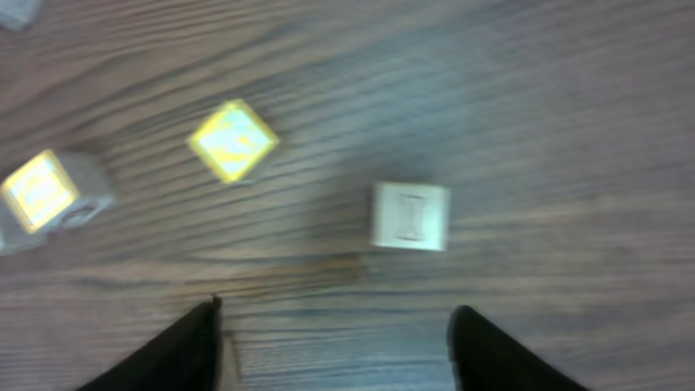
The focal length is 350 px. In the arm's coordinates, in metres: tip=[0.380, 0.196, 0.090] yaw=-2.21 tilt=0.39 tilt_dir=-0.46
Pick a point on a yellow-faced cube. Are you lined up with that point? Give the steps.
Yellow-faced cube: at (232, 141)
Where the gripper would land: (358, 250)
Error right in the image ≈ -0.058 m
Error up in the image ≈ 0.056 m
Image right, in the arm's axes = (cos(yaw), sin(yaw)) = (cos(-2.21), sin(-2.21)) = (-0.597, -0.803)
Image up, in the arm's axes = (-sin(yaw), cos(yaw)) = (0.803, -0.597)
Move = error right × image right + error up × image up = -0.058 × (-0.597, -0.803) + 0.056 × (0.803, -0.597) = (0.080, 0.013) m
New position = tip + move = (0.380, 0.196) + (0.080, 0.013) = (0.460, 0.209) m
Length of the move = √(0.080² + 0.013²) = 0.081 m
Lined up (within 0.02 m)? 0.081 ≥ 0.02, so no
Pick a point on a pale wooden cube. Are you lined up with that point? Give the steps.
Pale wooden cube: at (411, 204)
Where the gripper would land: (358, 250)
Error right in the image ≈ 0.025 m
Error up in the image ≈ 0.027 m
Image right, in the arm's axes = (cos(yaw), sin(yaw)) = (cos(-2.21), sin(-2.21)) = (-0.597, -0.803)
Image up, in the arm's axes = (-sin(yaw), cos(yaw)) = (0.803, -0.597)
Move = error right × image right + error up × image up = 0.025 × (-0.597, -0.803) + 0.027 × (0.803, -0.597) = (0.007, -0.036) m
New position = tip + move = (0.380, 0.196) + (0.007, -0.036) = (0.387, 0.160) m
Length of the move = √(0.007² + (-0.036)²) = 0.037 m
Lined up (within 0.02 m)? 0.037 ≥ 0.02, so no
